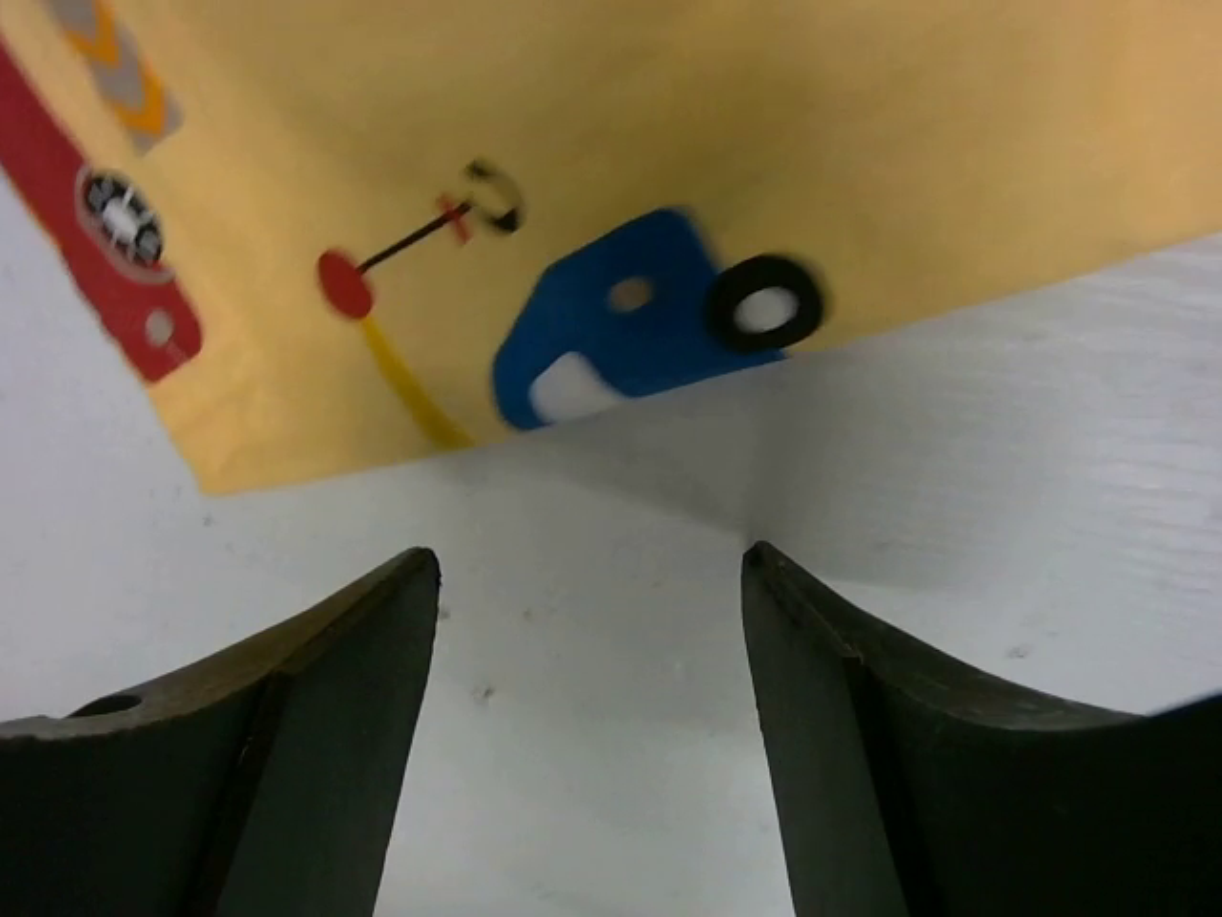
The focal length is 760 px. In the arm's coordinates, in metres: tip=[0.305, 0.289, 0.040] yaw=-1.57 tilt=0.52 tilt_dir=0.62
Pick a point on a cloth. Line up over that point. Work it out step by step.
Cloth: at (1028, 144)
Spot straight below the gripper: (607, 531)
Error right in the picture ≈ 0.063 m
Error up in the picture ≈ 0.077 m
Picture right, in the arm's axes = (cos(yaw), sin(yaw)) = (cos(-1.57), sin(-1.57)) = (0.001, -1.000)
Picture up, in the arm's axes = (-sin(yaw), cos(yaw)) = (1.000, 0.001)
Move = error right × picture right + error up × picture up = 0.063 × (0.001, -1.000) + 0.077 × (1.000, 0.001) = (0.077, -0.063) m
Target = tip + move = (0.305, 0.289) + (0.077, -0.063) = (0.382, 0.226) m
Length of the move = √(0.077² + (-0.063)²) = 0.099 m
Lined up before the move (within 0.02 m)? 0.099 ≥ 0.02, so no
